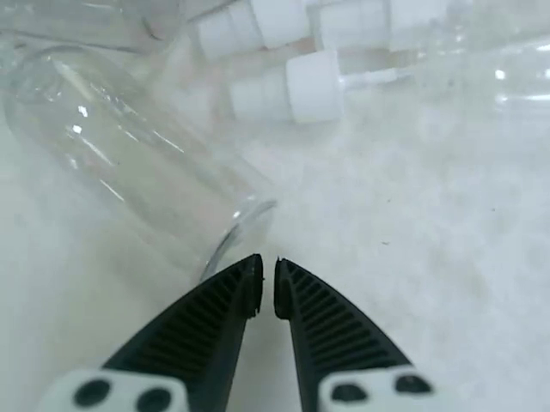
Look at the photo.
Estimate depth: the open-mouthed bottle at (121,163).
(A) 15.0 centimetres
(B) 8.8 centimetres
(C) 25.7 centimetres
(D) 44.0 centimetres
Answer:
A
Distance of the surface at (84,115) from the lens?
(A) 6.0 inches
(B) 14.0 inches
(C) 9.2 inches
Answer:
A
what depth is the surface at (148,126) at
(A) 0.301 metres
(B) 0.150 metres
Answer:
B
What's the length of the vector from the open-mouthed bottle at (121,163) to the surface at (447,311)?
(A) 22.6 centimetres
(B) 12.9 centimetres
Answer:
B
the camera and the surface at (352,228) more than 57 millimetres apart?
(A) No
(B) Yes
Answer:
B
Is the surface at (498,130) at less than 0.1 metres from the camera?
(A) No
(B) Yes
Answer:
A
